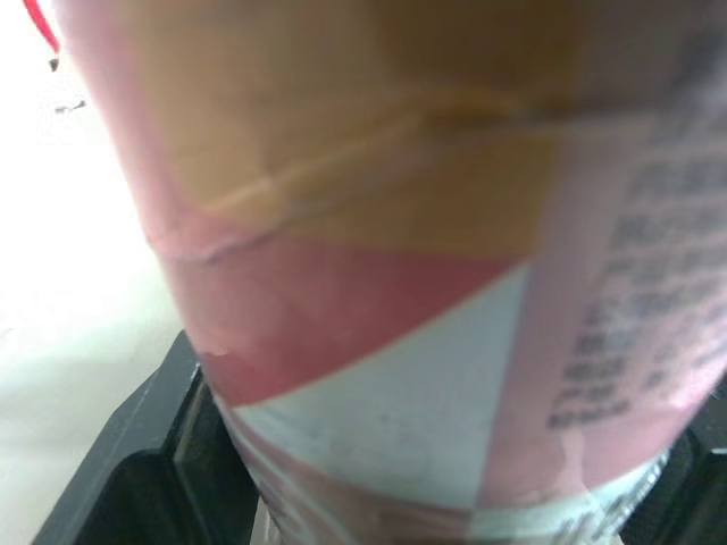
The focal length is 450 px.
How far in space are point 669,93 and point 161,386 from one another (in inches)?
2.68

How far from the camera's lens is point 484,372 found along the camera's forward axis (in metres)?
0.047

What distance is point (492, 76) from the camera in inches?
1.35

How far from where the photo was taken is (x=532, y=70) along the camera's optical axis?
1.36 inches

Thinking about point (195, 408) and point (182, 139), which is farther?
point (195, 408)

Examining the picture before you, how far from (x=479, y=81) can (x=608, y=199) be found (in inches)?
0.64

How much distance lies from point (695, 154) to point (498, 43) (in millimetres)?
21

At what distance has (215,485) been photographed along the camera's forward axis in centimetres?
6.1

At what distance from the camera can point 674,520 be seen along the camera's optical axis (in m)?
0.060

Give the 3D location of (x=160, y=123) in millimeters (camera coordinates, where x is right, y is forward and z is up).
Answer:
(-19, 40, 14)

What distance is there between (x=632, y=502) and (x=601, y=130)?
52 mm

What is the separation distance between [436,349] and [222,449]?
0.119ft

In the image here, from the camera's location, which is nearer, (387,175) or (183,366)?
(387,175)

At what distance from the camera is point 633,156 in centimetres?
3.9

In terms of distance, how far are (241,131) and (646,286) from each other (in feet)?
0.138

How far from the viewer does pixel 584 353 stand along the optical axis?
47mm

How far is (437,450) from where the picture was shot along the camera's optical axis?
2.04 inches

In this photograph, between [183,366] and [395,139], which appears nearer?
[395,139]

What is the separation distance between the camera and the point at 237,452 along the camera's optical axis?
0.211 ft

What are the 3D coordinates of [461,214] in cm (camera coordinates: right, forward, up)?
(0.9, 4.0, 0.5)

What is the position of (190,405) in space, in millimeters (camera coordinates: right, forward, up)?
(-24, 62, -19)
